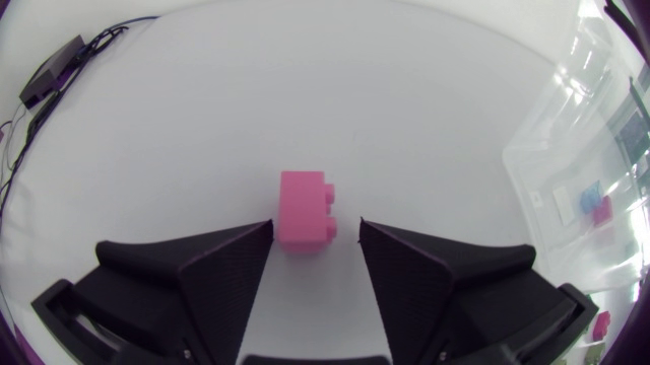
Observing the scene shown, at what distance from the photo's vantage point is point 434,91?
18.2cm

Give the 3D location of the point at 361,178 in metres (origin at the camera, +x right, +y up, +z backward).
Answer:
(0.027, -0.008, -0.134)

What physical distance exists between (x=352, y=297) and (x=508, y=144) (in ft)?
0.619

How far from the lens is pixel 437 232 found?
11.8cm

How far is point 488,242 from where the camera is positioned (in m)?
0.113

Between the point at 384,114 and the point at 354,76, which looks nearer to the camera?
the point at 384,114

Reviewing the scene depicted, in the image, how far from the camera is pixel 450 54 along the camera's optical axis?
0.226 metres

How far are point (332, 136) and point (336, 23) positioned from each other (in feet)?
0.580

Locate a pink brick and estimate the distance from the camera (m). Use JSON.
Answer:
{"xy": [307, 212], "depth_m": 0.093}

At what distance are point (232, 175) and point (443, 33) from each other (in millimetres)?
334

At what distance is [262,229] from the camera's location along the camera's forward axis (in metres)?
0.093

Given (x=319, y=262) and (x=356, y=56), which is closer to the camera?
(x=319, y=262)

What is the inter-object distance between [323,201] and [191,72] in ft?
0.605

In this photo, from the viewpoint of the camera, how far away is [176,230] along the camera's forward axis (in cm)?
11.2

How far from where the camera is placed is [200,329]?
0.137ft

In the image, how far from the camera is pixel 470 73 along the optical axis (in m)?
0.209

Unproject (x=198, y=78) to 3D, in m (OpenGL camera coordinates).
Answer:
(-0.106, 0.079, -0.180)

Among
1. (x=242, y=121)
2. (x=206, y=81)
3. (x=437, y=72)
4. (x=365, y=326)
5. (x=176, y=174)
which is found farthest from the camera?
(x=437, y=72)
